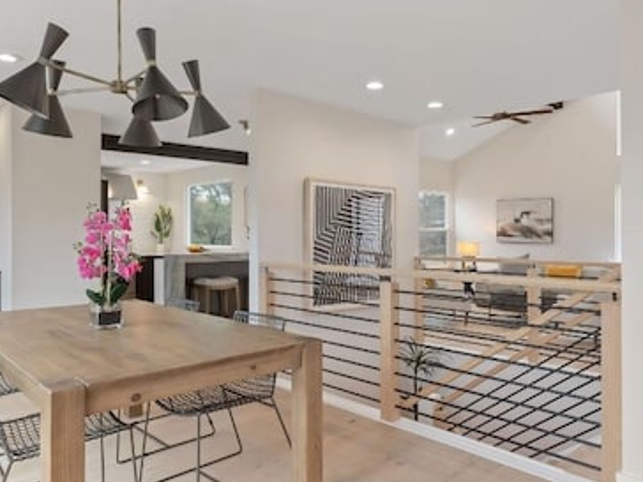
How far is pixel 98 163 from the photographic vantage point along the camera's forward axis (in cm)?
519

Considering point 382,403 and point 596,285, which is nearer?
point 596,285

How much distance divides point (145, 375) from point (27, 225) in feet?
11.7

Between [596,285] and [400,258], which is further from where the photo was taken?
[400,258]

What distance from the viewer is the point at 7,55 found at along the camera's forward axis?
3.53 m

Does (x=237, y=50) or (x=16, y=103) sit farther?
(x=237, y=50)

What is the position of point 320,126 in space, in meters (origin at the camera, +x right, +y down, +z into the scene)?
(-0.01, -1.07, 5.01)

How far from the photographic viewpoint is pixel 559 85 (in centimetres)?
442

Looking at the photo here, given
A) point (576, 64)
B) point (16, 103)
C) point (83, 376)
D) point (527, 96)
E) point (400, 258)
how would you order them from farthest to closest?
point (400, 258), point (527, 96), point (576, 64), point (16, 103), point (83, 376)

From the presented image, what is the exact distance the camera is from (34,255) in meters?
4.80

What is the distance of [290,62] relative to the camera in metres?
3.82

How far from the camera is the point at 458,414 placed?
565 centimetres

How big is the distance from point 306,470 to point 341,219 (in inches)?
124

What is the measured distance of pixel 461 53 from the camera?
144 inches

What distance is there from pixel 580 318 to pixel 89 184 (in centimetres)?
490

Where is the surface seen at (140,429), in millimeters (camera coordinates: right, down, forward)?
(-1073, 1117, 3291)

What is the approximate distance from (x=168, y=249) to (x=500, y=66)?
23.4ft

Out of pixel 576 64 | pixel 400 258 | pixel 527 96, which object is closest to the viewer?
pixel 576 64

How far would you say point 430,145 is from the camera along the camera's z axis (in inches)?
364

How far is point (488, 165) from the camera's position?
978 centimetres

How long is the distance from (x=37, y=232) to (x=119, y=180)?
170 inches

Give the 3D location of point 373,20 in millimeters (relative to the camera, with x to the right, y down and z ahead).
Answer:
(296, -1251, 3037)

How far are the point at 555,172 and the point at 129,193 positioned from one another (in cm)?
711
